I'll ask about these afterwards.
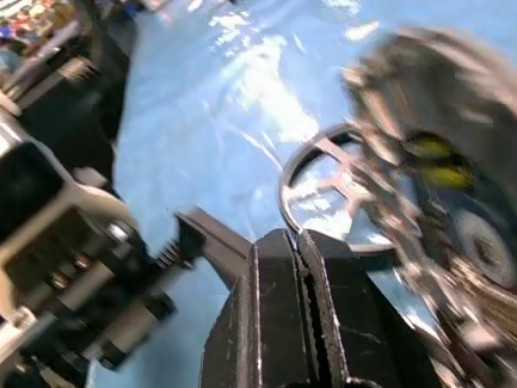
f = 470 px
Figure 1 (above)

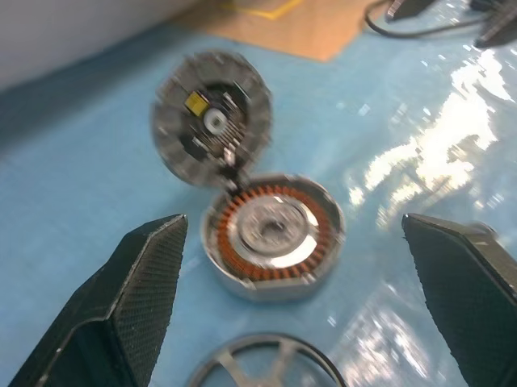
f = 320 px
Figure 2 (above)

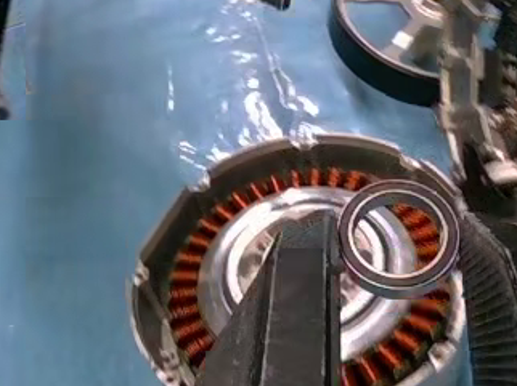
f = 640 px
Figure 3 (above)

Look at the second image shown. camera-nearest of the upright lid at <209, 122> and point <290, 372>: Point <290, 372>
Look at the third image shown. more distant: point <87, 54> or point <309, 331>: Point <87, 54>
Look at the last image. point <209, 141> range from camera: 10.7 in
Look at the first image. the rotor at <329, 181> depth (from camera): 10.5 in
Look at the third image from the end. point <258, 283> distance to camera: 2.8 in
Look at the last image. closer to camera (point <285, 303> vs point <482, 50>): Point <285, 303>
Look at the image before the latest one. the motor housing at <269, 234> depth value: 7.4 in
